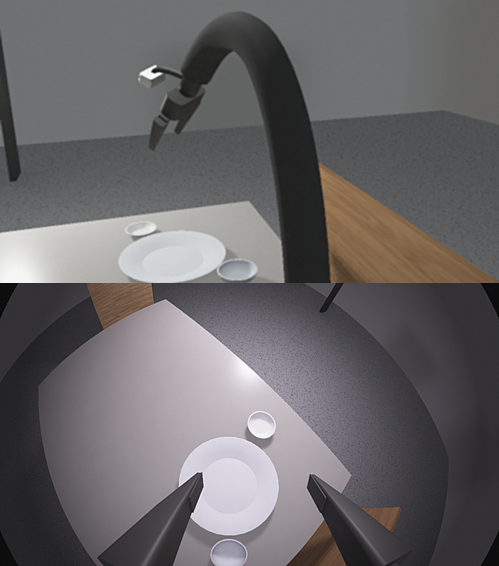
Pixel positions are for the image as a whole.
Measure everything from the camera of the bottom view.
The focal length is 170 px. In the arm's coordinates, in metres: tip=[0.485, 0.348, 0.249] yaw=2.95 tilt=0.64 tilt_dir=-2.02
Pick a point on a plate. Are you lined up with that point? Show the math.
Plate: at (232, 485)
Spot straight below the gripper: (226, 486)
Error right in the image ≈ 0.016 m
Error up in the image ≈ 0.003 m
Image right, in the arm's axes = (cos(yaw), sin(yaw)) = (cos(2.95), sin(2.95)) = (-0.982, 0.190)
Image up, in the arm's axes = (-sin(yaw), cos(yaw)) = (-0.190, -0.982)
Move = error right × image right + error up × image up = 0.016 × (-0.982, 0.190) + 0.003 × (-0.190, -0.982) = (-0.016, 0.000) m
New position = tip + move = (0.485, 0.348) + (-0.016, 0.000) = (0.469, 0.348) m
Length of the move = √((-0.016)² + 0.000²) = 0.016 m
Lined up (within 0.02 m)? 0.016 < 0.02, so yes
